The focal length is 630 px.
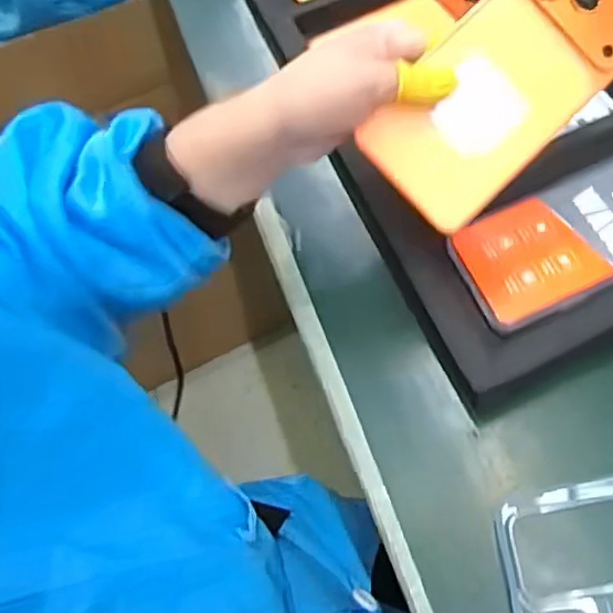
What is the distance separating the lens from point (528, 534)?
12.51 inches

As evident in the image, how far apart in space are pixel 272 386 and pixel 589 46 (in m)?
0.975

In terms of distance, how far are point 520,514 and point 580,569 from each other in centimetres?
3.8

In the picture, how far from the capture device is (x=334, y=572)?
0.436m

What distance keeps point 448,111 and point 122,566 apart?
0.244 meters

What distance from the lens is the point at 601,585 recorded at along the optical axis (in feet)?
0.961

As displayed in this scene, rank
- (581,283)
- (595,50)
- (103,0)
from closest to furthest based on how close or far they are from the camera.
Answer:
(595,50), (581,283), (103,0)

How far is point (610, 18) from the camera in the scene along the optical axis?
0.959 ft

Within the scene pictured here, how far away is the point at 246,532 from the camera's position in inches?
12.03

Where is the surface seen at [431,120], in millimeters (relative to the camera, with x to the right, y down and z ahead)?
(66, -97, 313)

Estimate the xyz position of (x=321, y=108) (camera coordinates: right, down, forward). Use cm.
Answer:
(1.0, -9.7, 30.5)

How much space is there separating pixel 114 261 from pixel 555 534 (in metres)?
0.267

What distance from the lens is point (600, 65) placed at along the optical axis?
29.9 cm

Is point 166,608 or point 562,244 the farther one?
point 562,244

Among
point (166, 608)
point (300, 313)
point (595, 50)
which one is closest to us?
point (166, 608)

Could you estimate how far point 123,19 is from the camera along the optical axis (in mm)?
1007

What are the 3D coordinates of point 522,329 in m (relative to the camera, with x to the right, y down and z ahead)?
(0.125, 0.012, 0.344)

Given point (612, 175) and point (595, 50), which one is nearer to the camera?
point (595, 50)

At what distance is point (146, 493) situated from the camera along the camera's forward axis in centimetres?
26.8

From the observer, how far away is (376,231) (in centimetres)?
40.8

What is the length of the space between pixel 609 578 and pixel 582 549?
17mm

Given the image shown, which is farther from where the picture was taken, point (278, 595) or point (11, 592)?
point (278, 595)

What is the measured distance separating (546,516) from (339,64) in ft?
0.823
